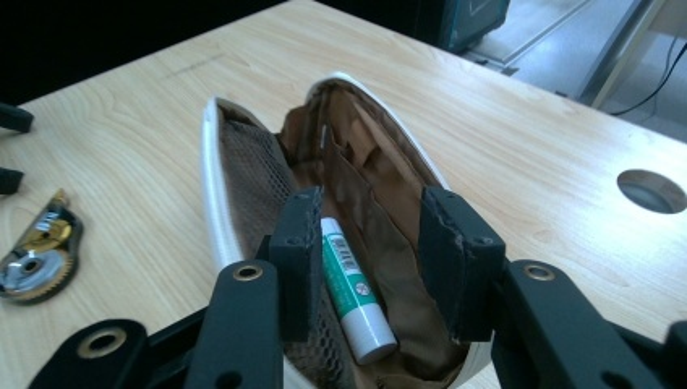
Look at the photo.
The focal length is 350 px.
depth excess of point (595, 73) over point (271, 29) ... 863 mm
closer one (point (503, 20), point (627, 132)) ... Point (627, 132)
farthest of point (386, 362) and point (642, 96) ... Point (642, 96)
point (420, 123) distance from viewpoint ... 358 mm
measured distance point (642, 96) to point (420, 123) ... 1646 mm
